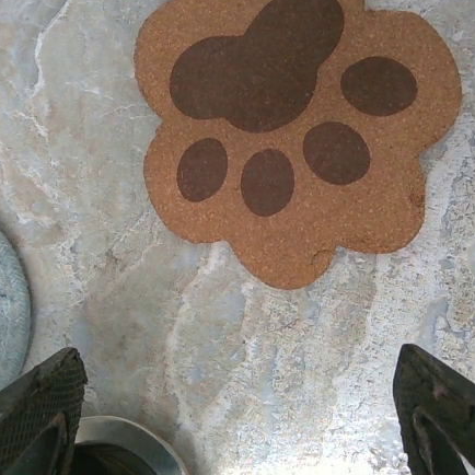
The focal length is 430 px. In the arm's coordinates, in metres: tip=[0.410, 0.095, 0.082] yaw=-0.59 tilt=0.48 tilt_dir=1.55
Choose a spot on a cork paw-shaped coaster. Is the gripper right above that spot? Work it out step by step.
Cork paw-shaped coaster: at (298, 126)
Spot straight below the gripper: (291, 293)
Error right in the image ~ 0.004 m
Error up in the image ~ 0.063 m
Image right, in the arm's axes = (cos(yaw), sin(yaw)) = (cos(-0.59), sin(-0.59)) = (0.831, -0.556)
Image up, in the arm's axes = (-sin(yaw), cos(yaw)) = (0.556, 0.831)
Move = error right * image right + error up * image up = 0.004 * (0.831, -0.556) + 0.063 * (0.556, 0.831) = (0.038, 0.050) m
New position = tip + move = (0.410, 0.095) + (0.038, 0.050) = (0.448, 0.145) m
Length of the move = sqrt(0.038**2 + 0.050**2) = 0.063 m
Lined up (within 0.02 m)? 0.063 >= 0.02, so no
